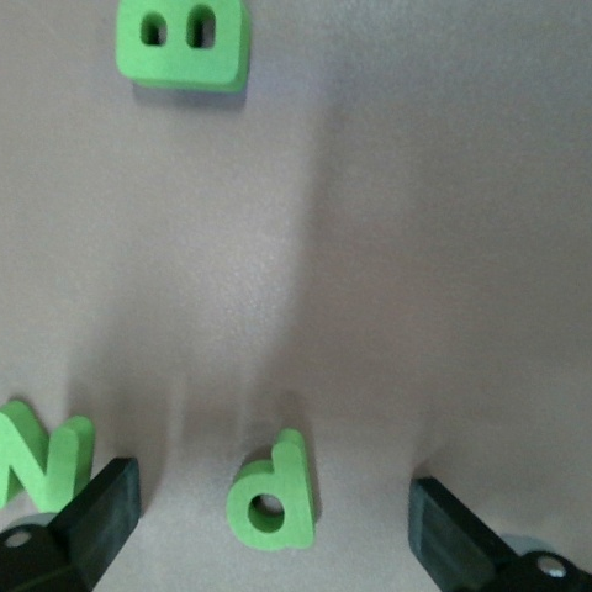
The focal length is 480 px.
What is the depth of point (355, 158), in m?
0.122
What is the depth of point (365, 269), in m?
0.126
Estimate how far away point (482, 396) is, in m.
0.128
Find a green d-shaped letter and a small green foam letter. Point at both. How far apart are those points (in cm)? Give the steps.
Green d-shaped letter: at (281, 477), depth ≈ 13.0 cm
Small green foam letter: at (51, 465), depth ≈ 13.7 cm
Difference across the image ≈ 6.7 cm
Depth difference = 13.7 − 13.0 = 0.7 cm
Total distance = √(difference across the image² + depth difference²) = √(6.7² + 0.7²) = 6.7 cm
